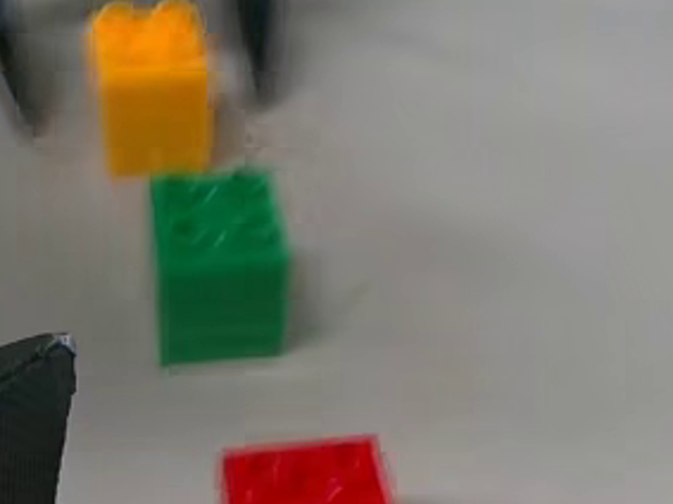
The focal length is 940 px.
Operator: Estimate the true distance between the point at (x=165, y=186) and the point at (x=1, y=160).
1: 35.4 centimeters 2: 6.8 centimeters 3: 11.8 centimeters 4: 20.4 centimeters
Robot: 2
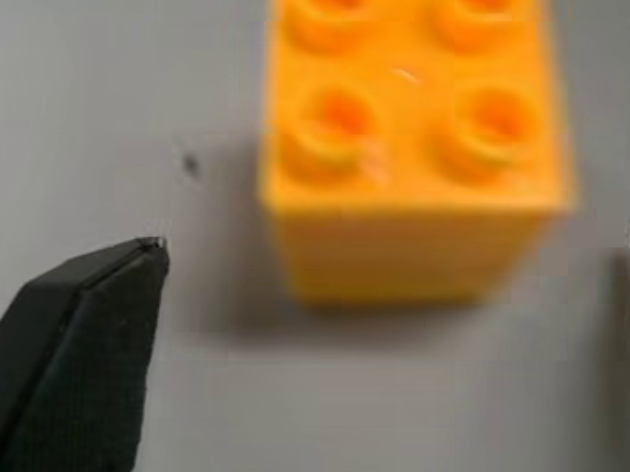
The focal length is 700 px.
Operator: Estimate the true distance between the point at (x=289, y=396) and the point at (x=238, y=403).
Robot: 0.7 centimeters
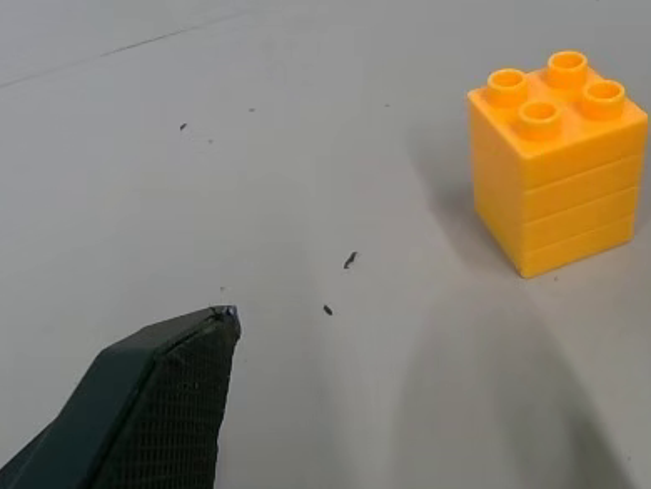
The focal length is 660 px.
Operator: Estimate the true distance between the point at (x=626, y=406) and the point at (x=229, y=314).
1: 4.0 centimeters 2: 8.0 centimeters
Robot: 2
